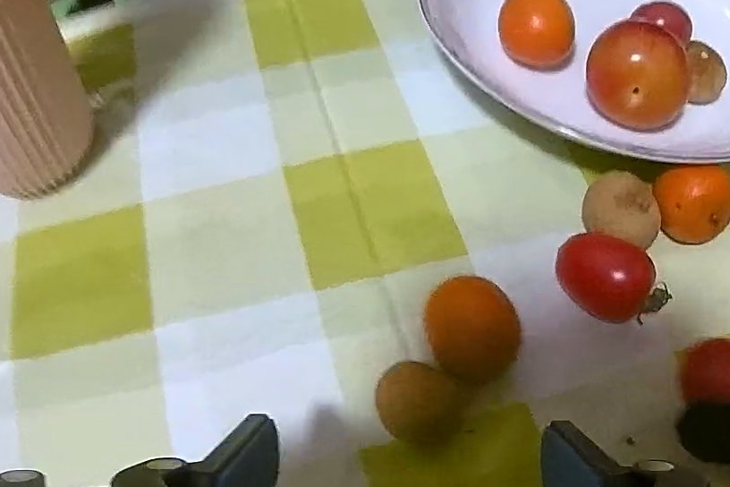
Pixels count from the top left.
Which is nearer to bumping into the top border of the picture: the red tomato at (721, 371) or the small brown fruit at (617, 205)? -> The small brown fruit
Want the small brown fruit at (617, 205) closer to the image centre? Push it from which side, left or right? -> Right
